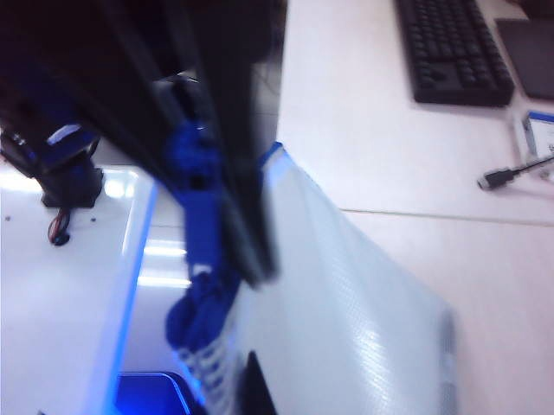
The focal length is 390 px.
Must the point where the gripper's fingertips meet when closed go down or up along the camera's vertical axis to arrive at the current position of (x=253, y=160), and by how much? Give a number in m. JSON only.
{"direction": "up", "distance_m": 0.046}

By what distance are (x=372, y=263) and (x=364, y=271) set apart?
0.045 ft

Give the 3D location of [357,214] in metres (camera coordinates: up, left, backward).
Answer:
(-0.010, -0.087, -0.453)

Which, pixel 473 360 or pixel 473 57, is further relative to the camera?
pixel 473 57

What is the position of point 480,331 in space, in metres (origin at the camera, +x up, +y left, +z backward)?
(-0.119, -0.188, -0.374)

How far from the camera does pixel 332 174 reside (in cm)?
49.1

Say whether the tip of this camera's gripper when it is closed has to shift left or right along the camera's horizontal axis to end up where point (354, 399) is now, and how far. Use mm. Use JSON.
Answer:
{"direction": "right", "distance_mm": 70}

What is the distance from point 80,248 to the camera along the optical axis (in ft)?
1.389

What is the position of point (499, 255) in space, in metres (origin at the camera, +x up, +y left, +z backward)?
(-0.053, -0.234, -0.425)

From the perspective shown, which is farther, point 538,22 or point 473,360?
point 538,22

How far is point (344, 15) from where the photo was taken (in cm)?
72.1

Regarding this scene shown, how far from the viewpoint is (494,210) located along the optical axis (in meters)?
0.460

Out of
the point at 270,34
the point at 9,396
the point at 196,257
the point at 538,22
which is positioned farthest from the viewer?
the point at 538,22

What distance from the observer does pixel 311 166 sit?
1.631 ft

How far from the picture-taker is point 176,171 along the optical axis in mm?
75

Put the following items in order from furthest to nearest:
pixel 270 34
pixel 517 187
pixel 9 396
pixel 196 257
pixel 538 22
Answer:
pixel 538 22 > pixel 517 187 > pixel 9 396 > pixel 270 34 > pixel 196 257

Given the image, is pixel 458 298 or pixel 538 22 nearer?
pixel 458 298

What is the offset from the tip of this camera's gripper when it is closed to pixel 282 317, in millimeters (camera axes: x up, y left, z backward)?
(-70, -10, -281)

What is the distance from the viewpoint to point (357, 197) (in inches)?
18.43

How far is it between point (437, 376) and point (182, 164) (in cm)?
35.2

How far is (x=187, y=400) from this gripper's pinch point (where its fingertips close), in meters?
0.278

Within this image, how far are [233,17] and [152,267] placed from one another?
0.374 metres

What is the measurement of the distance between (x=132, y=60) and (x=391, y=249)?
38.5cm

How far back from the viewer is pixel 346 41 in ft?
2.196

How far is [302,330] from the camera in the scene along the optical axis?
370mm

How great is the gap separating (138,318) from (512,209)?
0.428 meters

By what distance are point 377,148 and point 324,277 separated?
20.7cm
